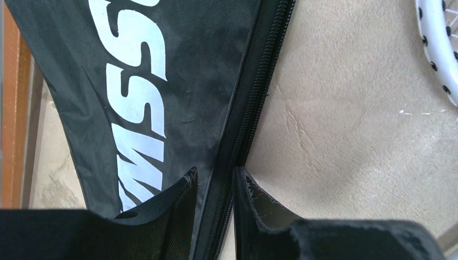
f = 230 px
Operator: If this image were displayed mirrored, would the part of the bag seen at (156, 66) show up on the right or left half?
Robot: right
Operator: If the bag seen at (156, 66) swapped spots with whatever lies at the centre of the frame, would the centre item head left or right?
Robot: left
